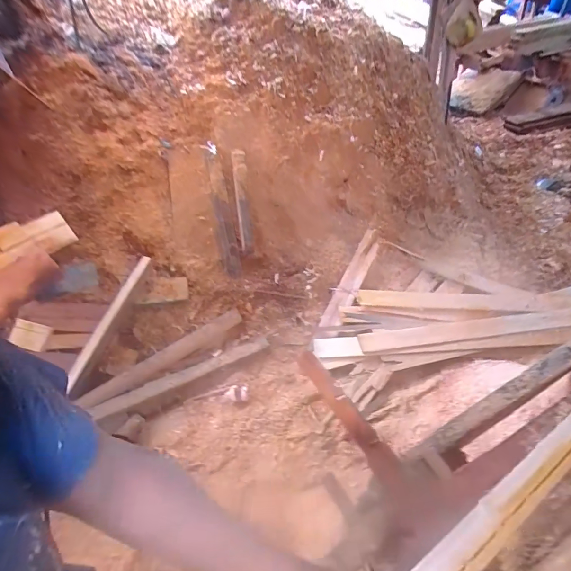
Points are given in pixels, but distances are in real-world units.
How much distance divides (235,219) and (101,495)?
1.569 metres

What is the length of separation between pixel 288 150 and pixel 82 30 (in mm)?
1348

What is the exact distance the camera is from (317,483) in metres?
1.248

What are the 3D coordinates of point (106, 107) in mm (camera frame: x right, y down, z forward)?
(-950, -948, 1917)

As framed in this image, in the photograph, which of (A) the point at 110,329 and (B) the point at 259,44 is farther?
(B) the point at 259,44

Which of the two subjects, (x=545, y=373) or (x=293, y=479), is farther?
(x=293, y=479)

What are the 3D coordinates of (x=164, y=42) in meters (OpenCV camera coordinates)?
(-0.701, -1.404, 2.082)

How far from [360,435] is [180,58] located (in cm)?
214.6

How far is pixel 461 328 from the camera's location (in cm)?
164.2

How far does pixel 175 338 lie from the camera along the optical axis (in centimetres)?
163.6

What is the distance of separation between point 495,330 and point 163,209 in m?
1.678

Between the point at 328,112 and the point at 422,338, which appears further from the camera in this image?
the point at 328,112

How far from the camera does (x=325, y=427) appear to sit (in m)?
1.372

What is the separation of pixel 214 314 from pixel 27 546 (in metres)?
1.472

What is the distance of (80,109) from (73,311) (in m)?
1.073

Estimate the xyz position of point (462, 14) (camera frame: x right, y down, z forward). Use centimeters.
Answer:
(102.2, -156.7, 208.5)

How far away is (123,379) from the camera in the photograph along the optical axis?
1.513m

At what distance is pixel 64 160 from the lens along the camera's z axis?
6.144 feet

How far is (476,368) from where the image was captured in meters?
1.489

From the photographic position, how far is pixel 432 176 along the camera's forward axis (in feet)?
6.892

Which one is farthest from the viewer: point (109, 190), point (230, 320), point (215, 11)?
point (215, 11)

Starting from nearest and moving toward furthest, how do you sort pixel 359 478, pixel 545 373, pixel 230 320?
1. pixel 545 373
2. pixel 359 478
3. pixel 230 320

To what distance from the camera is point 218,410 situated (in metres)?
1.446
